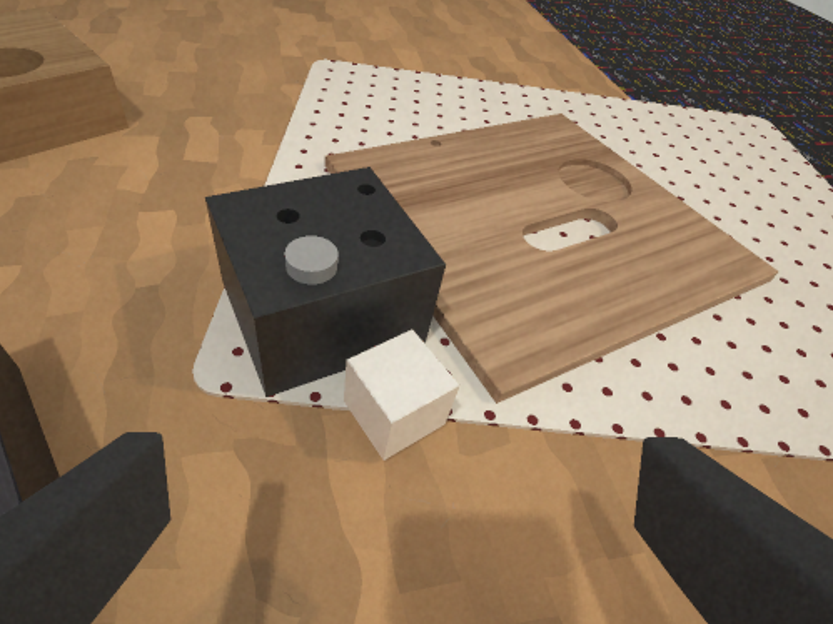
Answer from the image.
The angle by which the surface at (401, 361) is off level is 0 degrees.
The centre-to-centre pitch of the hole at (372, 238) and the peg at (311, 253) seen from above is 3 cm.
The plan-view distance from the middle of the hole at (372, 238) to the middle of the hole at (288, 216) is 4 cm.
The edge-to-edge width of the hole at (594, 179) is 5 cm.
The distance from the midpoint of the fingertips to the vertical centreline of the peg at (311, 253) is 10 cm.
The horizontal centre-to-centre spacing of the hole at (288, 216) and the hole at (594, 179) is 23 cm.
